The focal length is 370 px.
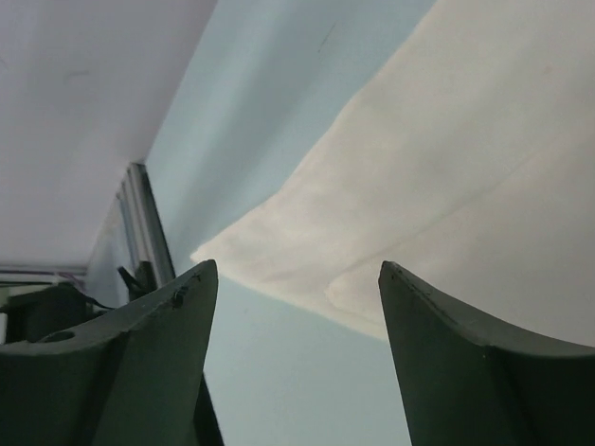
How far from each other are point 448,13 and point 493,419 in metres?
0.234

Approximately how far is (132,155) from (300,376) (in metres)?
0.515

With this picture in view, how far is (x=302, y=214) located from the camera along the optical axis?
29.4 centimetres

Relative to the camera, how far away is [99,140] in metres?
0.592

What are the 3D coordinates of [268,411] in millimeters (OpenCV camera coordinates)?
(-23, 151, 293)

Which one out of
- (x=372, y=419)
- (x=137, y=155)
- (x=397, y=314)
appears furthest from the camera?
(x=137, y=155)

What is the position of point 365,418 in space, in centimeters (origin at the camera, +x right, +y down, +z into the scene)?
(4.2, 12.0, 22.4)

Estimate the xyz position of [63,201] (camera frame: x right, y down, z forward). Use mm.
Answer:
(-406, -38, 639)

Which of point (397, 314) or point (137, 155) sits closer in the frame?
point (397, 314)

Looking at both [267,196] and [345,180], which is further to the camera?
[267,196]

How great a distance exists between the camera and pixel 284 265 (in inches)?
11.74

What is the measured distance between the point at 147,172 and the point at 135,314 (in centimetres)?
55.3

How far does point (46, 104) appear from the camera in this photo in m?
0.526

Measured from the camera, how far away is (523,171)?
178 mm

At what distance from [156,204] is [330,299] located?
14.81 inches

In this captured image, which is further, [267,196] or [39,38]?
[39,38]

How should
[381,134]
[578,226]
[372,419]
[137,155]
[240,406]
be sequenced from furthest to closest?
[137,155]
[240,406]
[381,134]
[372,419]
[578,226]

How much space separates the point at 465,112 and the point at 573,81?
0.050m

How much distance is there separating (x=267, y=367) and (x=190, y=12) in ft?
1.577

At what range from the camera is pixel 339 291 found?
0.253 m

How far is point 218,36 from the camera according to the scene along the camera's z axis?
470 millimetres

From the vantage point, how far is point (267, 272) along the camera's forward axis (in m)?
0.311

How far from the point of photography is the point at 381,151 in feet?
0.806
